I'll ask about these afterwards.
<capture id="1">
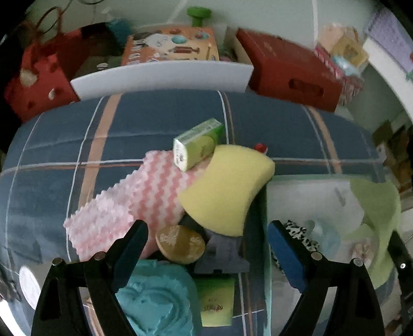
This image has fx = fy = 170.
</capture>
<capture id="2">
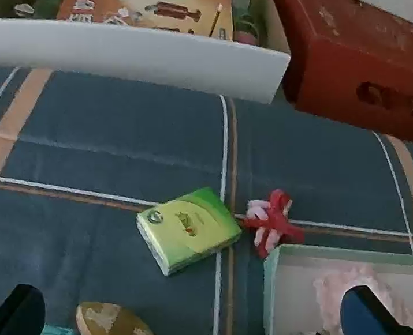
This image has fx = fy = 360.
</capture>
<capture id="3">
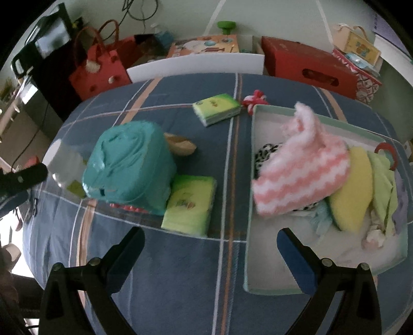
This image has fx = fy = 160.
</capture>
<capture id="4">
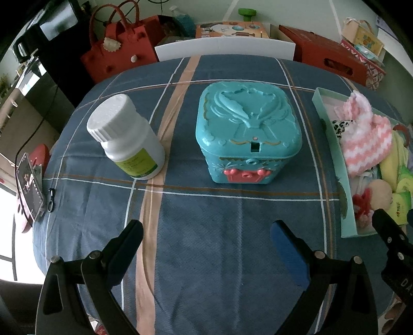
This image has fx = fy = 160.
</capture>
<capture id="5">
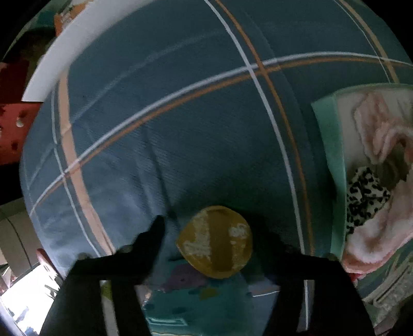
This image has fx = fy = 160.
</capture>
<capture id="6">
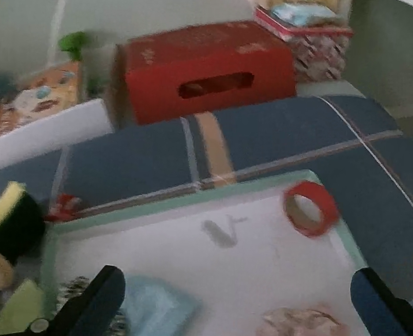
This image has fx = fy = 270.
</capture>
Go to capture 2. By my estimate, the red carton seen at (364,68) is 46.0 cm from the camera.
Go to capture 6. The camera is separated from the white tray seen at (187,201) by 27.1 cm.
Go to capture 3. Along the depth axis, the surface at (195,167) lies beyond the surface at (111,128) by 6.3 cm.
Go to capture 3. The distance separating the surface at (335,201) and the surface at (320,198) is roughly 2.9 cm.
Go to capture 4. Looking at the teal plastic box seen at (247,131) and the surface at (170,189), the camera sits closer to the teal plastic box seen at (247,131).
